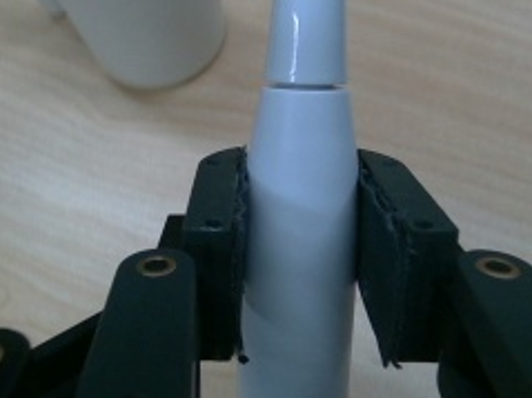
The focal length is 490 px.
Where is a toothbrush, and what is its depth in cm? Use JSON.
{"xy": [303, 150], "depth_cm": 8.7}
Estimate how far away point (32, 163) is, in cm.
23.4
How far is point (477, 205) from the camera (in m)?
0.21
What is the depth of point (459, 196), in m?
0.21
